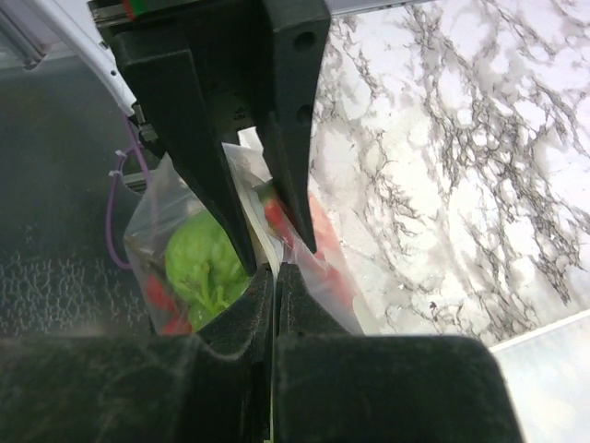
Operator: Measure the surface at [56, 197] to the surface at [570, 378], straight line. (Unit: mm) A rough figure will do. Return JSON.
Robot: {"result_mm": 730}
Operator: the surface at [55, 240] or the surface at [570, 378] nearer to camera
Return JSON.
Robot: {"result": "surface at [570, 378]"}
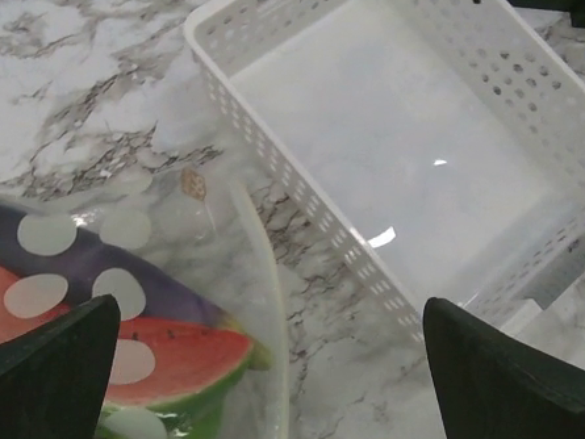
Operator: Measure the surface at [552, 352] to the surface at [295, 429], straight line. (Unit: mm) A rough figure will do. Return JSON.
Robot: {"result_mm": 212}
